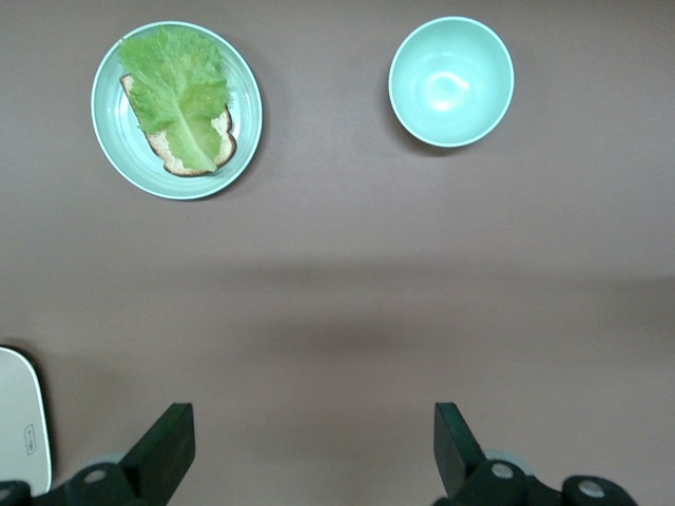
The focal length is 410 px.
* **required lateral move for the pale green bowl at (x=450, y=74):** Right
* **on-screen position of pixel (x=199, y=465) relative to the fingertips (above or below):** Below
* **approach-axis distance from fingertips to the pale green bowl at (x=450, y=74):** 13.2 in
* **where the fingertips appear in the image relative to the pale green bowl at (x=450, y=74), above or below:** Below
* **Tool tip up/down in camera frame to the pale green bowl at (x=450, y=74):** Up
